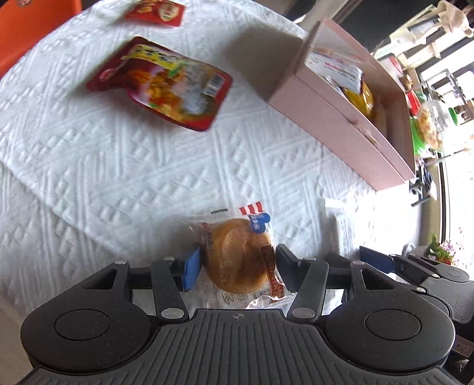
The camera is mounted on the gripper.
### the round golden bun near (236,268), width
About 35 millimeters.

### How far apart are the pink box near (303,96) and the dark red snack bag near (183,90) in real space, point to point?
About 117 millimeters.

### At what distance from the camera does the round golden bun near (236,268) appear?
About 127 millimeters.

